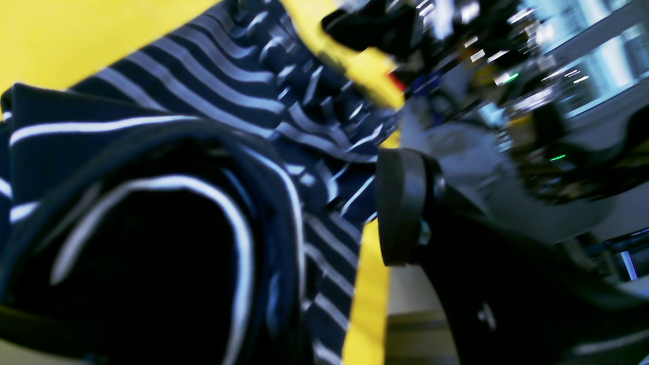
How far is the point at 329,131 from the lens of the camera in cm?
23.9

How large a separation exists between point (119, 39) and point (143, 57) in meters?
0.015

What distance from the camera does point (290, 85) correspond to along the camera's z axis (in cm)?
23.1

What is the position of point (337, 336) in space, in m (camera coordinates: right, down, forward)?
(0.005, 0.105, 0.190)

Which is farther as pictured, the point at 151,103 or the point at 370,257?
the point at 370,257

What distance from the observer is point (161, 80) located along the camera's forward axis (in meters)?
0.174

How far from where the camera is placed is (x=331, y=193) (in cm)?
22.1

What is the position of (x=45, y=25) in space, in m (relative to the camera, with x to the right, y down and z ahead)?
(-0.149, -0.084, 0.140)

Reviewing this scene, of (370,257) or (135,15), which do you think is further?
(370,257)

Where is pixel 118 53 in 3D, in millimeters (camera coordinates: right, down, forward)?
(-125, -78, 161)

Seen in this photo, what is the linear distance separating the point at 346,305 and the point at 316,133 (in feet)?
0.452

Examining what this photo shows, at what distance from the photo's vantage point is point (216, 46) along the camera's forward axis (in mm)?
215

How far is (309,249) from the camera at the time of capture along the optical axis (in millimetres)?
202

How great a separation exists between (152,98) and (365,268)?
203mm

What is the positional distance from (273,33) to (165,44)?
100 mm

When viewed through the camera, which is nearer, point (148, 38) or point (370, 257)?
point (148, 38)

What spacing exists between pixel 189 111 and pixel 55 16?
0.079 metres

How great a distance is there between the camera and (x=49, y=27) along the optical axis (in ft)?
0.463

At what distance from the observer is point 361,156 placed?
0.745ft

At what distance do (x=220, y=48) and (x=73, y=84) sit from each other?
0.107 metres

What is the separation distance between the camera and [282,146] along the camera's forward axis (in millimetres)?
214
